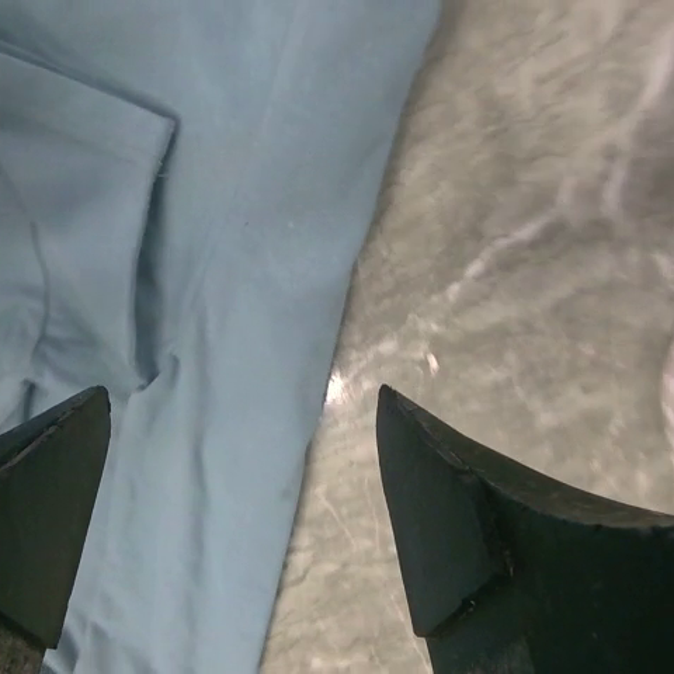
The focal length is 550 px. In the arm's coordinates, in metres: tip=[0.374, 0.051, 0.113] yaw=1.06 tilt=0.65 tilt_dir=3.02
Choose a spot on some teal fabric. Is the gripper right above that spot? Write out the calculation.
Teal fabric: pixel (118, 195)
Where the gripper would land: (314, 315)
Error right in the picture ≈ -0.091 m
Error up in the picture ≈ 0.051 m
Picture right, in the arm's axes = (cos(yaw), sin(yaw)) = (cos(1.06), sin(1.06)) = (0.489, 0.872)
Picture up, in the arm's axes = (-sin(yaw), cos(yaw)) = (-0.872, 0.489)
Move = error right × picture right + error up × picture up = -0.091 × (0.489, 0.872) + 0.051 × (-0.872, 0.489) = (-0.089, -0.054) m
New position = tip + move = (0.374, 0.051) + (-0.089, -0.054) = (0.285, -0.003) m
Length of the move = √((-0.089)² + (-0.054)²) = 0.104 m
Lined up (within 0.02 m)? 0.104 ≥ 0.02, so no
